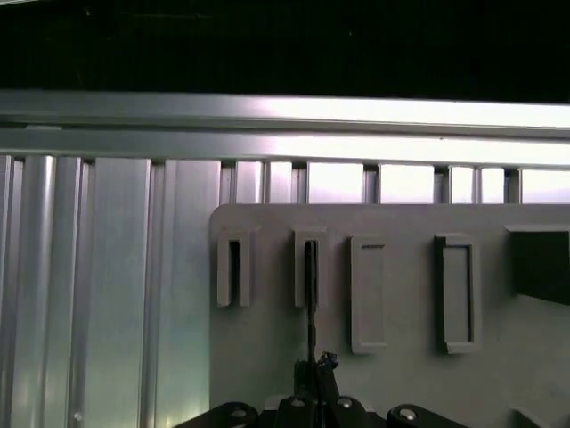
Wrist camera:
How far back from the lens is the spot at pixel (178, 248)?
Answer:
Along the camera's viewing axis, the spot at pixel (178, 248) is 19 cm out.
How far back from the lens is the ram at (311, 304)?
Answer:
Along the camera's viewing axis, the ram at (311, 304) is 17 cm out.
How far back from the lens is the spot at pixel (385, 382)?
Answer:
Along the camera's viewing axis, the spot at pixel (385, 382) is 19 cm out.
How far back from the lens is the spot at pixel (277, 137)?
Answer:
Along the camera's viewing axis, the spot at pixel (277, 137) is 19 cm out.
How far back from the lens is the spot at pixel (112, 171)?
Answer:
Along the camera's viewing axis, the spot at pixel (112, 171) is 19 cm out.
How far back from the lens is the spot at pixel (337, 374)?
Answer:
Along the camera's viewing axis, the spot at pixel (337, 374) is 19 cm out.
